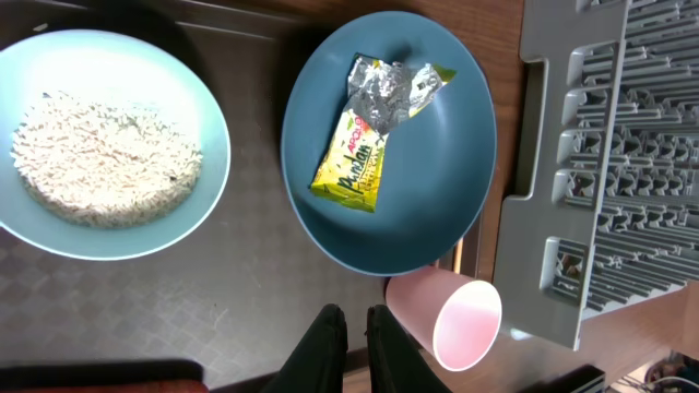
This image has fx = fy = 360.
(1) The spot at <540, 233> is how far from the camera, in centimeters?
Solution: It's about 37.3 centimeters away.
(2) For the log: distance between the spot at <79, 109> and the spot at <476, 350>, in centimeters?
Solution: Looks like 33.5 centimeters.
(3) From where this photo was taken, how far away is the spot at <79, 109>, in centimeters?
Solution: Estimated at 20.7 centimeters.
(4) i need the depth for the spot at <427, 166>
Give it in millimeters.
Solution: 340 millimeters, roughly.
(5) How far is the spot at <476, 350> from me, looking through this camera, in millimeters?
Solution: The depth is 298 millimeters.
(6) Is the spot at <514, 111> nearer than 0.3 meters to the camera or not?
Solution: no
